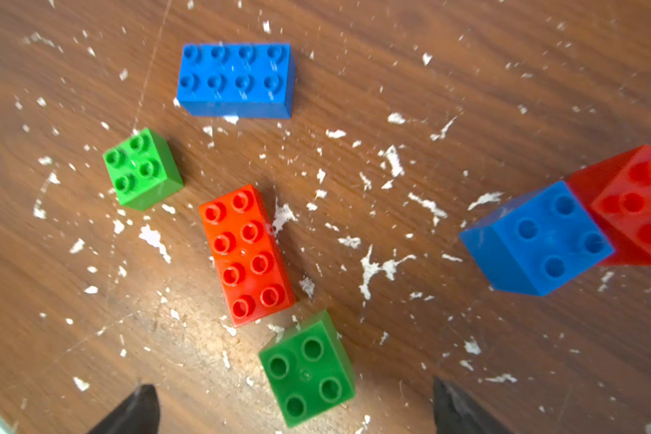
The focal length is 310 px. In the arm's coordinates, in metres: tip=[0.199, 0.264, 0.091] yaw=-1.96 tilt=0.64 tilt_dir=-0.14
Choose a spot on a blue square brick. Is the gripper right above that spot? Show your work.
Blue square brick: at (537, 242)
Spot straight below the gripper: (302, 372)
Offset right in the image ≈ 0.093 m
Offset up in the image ≈ 0.050 m
Image right, in the arm's axes = (cos(yaw), sin(yaw)) = (cos(-1.96), sin(-1.96)) = (-0.379, -0.925)
Image up, in the arm's axes = (-sin(yaw), cos(yaw)) = (0.925, -0.379)
Move = offset right × image right + offset up × image up = 0.093 × (-0.379, -0.925) + 0.050 × (0.925, -0.379) = (0.011, -0.105) m
Goal = tip + move = (0.199, 0.264) + (0.011, -0.105) = (0.210, 0.159) m
Distance to move = √(0.011² + (-0.105)²) = 0.106 m
Lined up (within 0.02 m)? 0.106 ≥ 0.02, so no
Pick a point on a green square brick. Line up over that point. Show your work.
Green square brick: at (145, 178)
Spot straight below the gripper: (302, 372)
Offset right in the image ≈ -0.088 m
Offset up in the image ≈ 0.087 m
Image right, in the arm's axes = (cos(yaw), sin(yaw)) = (cos(-1.96), sin(-1.96)) = (-0.379, -0.925)
Image up, in the arm's axes = (-sin(yaw), cos(yaw)) = (0.925, -0.379)
Move = offset right × image right + offset up × image up = -0.088 × (-0.379, -0.925) + 0.087 × (0.925, -0.379) = (0.114, 0.048) m
Goal = tip + move = (0.199, 0.264) + (0.114, 0.048) = (0.313, 0.312) m
Distance to move = √(0.114² + 0.048²) = 0.124 m
Lined up to begin with (within 0.02 m)? 0.124 ≥ 0.02, so no
